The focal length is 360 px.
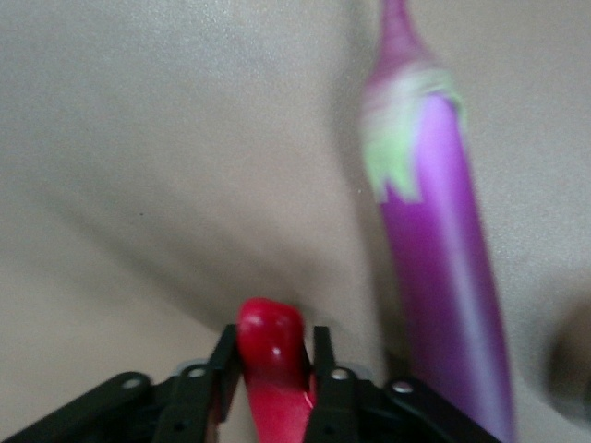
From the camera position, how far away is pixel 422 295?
0.468 feet

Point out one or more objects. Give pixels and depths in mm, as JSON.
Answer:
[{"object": "pepper", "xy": [274, 387], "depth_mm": 141}, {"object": "eggplant", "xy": [442, 278], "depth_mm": 136}]

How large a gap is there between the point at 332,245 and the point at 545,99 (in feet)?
0.35

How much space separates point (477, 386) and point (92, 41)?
0.695ft

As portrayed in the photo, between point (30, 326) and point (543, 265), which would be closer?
point (543, 265)

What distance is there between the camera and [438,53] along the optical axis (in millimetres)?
145

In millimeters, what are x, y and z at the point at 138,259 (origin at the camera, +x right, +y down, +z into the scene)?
(-77, 17, 172)

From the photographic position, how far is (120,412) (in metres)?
0.10

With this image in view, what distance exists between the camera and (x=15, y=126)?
162mm

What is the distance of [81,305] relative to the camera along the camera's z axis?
0.587 ft

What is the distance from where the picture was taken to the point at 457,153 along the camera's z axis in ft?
0.43

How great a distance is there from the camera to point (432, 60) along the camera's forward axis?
146 mm

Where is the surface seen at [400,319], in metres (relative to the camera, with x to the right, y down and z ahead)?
(0.048, 0.045, 0.170)

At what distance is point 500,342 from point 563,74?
0.11 m

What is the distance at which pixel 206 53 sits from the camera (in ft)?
0.49

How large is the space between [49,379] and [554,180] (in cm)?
26.6
